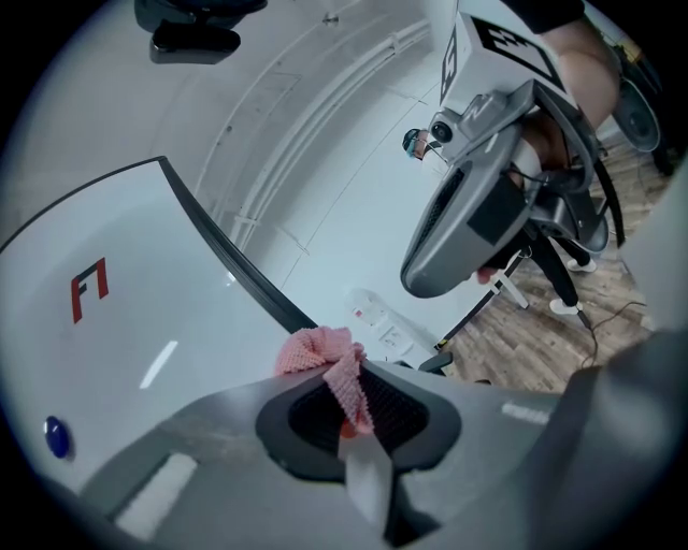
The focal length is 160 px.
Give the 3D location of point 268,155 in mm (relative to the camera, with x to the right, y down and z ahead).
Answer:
(-1186, -1950, 2037)

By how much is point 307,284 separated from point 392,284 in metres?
1.284

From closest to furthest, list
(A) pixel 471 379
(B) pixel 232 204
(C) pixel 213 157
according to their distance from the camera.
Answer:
(A) pixel 471 379, (C) pixel 213 157, (B) pixel 232 204

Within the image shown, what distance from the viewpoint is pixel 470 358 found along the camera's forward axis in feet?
4.441

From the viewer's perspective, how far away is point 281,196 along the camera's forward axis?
2412mm

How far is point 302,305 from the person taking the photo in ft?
8.648

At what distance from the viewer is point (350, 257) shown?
221.1cm

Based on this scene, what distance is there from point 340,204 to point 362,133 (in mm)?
1096

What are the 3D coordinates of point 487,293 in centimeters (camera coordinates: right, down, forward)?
(181.3, 17.3, 167.9)

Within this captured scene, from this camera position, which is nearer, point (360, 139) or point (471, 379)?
point (471, 379)

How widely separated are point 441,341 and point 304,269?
2.273m

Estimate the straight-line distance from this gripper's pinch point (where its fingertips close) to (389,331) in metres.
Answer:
1.933

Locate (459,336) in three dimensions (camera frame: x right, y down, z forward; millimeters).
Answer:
(1486, 734, 1795)

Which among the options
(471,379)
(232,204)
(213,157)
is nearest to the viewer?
(471,379)

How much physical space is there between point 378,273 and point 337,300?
29.16 inches

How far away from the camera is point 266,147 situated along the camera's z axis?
6.443ft

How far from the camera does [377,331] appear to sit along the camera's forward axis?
1923 millimetres

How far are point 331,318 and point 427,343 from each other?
1444 mm

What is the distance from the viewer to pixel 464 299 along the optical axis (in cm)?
181.4

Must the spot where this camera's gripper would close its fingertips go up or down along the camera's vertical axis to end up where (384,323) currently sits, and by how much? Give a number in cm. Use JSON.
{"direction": "down", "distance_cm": 47.0}

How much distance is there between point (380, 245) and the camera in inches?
80.77

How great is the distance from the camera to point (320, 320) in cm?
256.8

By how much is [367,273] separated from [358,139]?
1.909 metres

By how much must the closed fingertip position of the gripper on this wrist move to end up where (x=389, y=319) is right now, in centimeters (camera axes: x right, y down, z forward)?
(53.1, 41.9, 177.1)

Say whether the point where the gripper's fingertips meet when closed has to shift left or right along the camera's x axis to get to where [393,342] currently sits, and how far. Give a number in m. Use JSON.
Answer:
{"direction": "right", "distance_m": 0.598}

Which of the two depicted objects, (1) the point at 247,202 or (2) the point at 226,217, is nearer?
(1) the point at 247,202

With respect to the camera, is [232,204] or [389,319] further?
[232,204]
